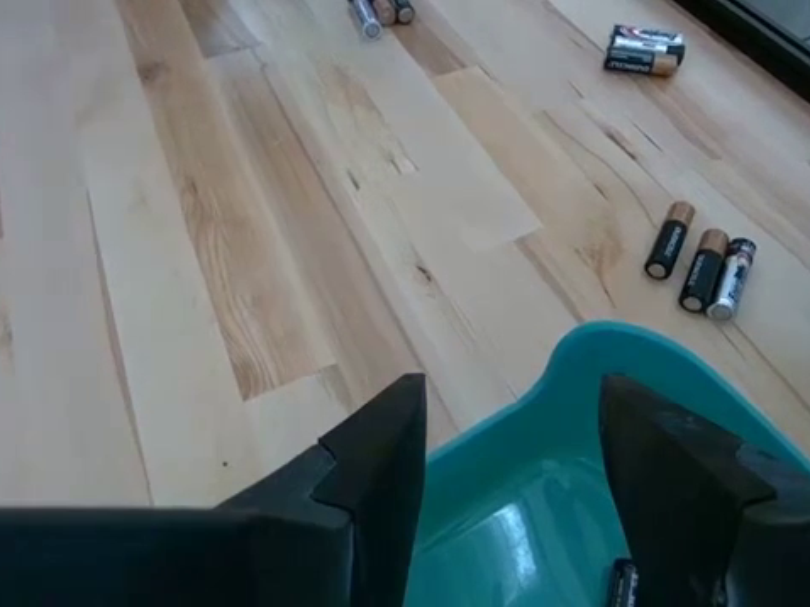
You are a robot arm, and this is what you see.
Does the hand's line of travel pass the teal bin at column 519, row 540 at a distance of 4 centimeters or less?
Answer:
No
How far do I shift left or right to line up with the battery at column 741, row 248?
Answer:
13.3 centimeters to the right
